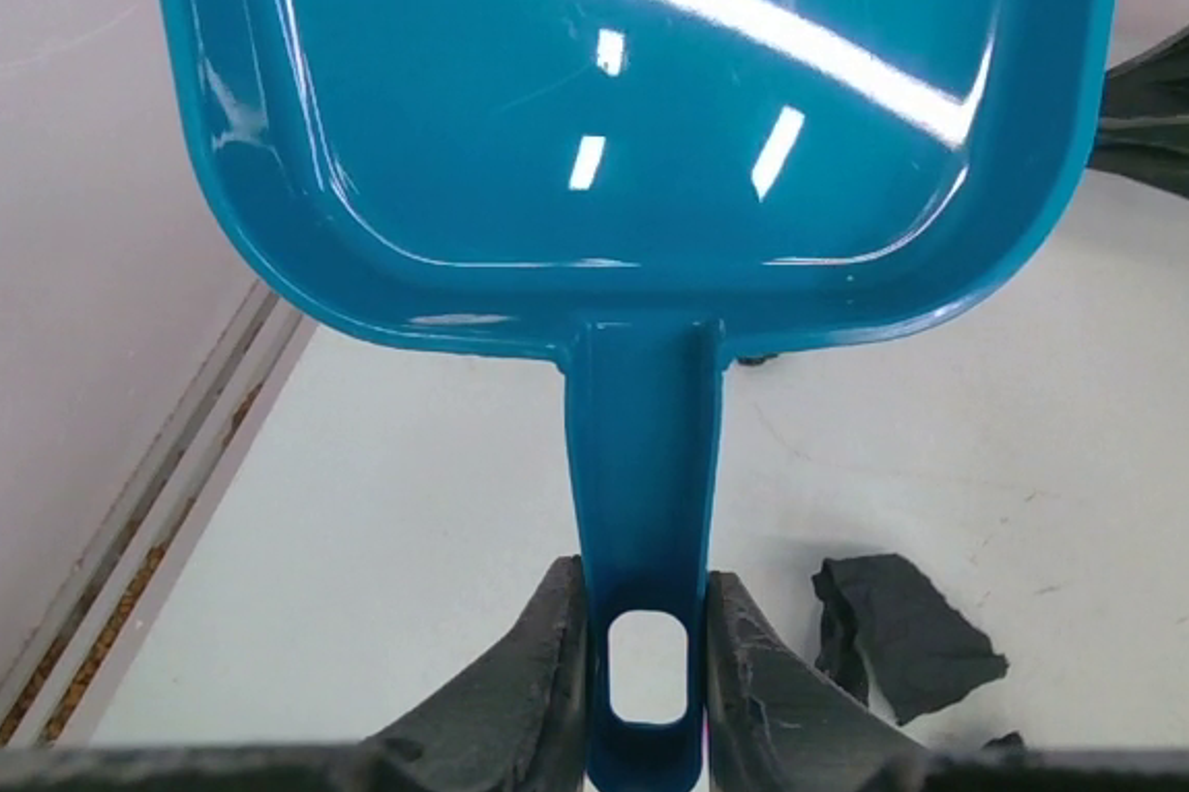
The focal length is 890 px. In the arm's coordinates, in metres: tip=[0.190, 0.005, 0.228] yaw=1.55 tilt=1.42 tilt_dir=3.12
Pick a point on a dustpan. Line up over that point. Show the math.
Dustpan: at (635, 131)
Going straight down, the gripper lands at: (658, 592)
Offset right in the picture ≈ -0.005 m
Offset up in the picture ≈ 0.047 m
Picture right, in the arm's axes = (cos(yaw), sin(yaw)) = (cos(1.55), sin(1.55)) = (0.021, 1.000)
Picture up, in the arm's axes = (-sin(yaw), cos(yaw)) = (-1.000, 0.021)
Move = offset right × picture right + offset up × picture up = -0.005 × (0.021, 1.000) + 0.047 × (-1.000, 0.021) = (-0.047, -0.004) m
New position = tip + move = (0.190, 0.005) + (-0.047, -0.004) = (0.143, 0.001) m
Length of the move = √((-0.047)² + (-0.004)²) = 0.047 m
Lined up before moving (within 0.02 m)? 0.047 ≥ 0.02, so no
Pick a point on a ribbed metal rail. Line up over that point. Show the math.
Ribbed metal rail: at (129, 557)
Going straight down, the gripper lands at: (658, 592)
Offset right in the picture ≈ -0.240 m
Offset up in the picture ≈ 0.122 m
Picture right, in the arm's axes = (cos(yaw), sin(yaw)) = (cos(1.55), sin(1.55)) = (0.021, 1.000)
Picture up, in the arm's axes = (-sin(yaw), cos(yaw)) = (-1.000, 0.021)
Move = offset right × picture right + offset up × picture up = -0.240 × (0.021, 1.000) + 0.122 × (-1.000, 0.021) = (-0.127, -0.237) m
New position = tip + move = (0.190, 0.005) + (-0.127, -0.237) = (0.063, -0.232) m
Length of the move = √((-0.127)² + (-0.237)²) = 0.269 m
Lined up before moving (within 0.02 m)? 0.269 ≥ 0.02, so no
